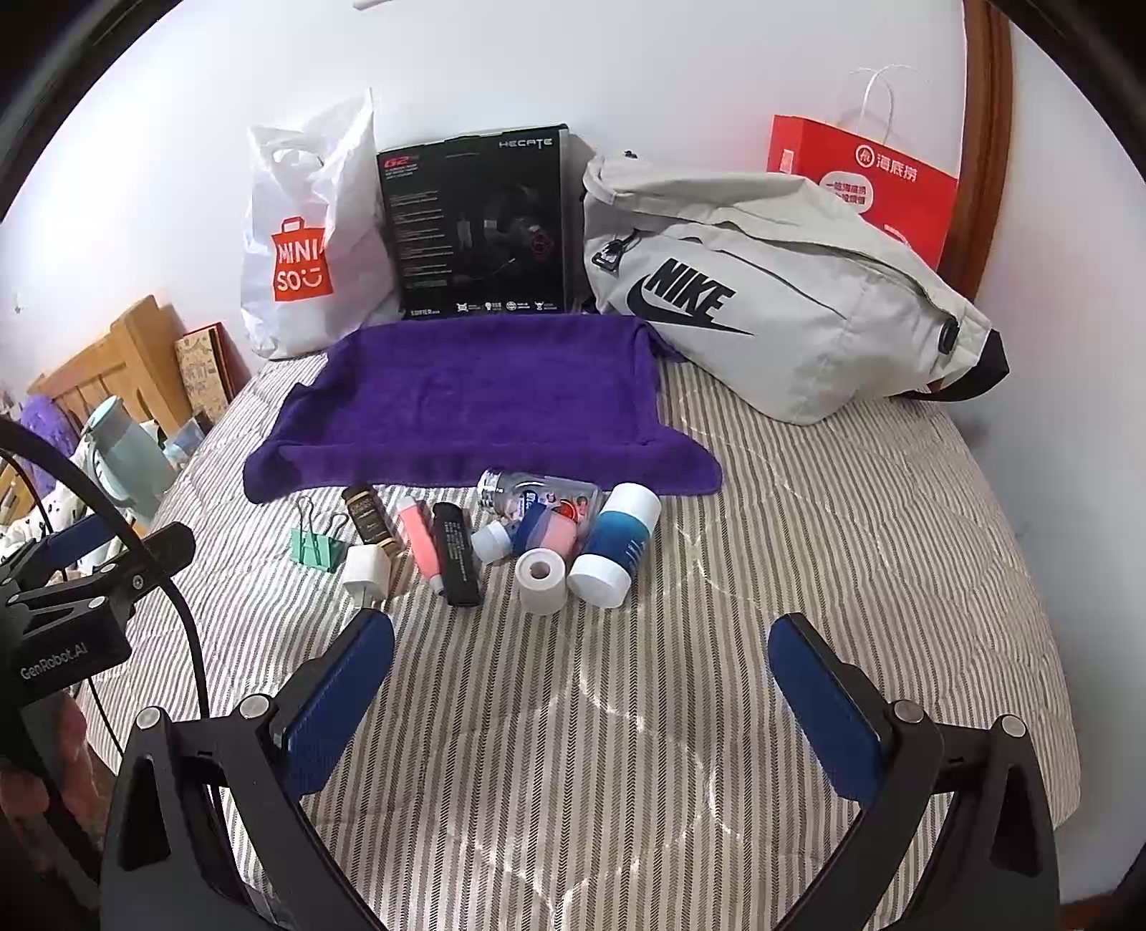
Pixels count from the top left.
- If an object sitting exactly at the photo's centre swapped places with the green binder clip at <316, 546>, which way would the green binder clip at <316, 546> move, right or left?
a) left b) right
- b) right
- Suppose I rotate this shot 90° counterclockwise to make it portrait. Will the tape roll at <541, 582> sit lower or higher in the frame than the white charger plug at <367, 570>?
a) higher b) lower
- a) higher
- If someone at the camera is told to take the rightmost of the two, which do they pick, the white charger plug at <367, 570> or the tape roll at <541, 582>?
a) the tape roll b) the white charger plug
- a) the tape roll
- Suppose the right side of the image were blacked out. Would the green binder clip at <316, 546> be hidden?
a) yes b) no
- b) no
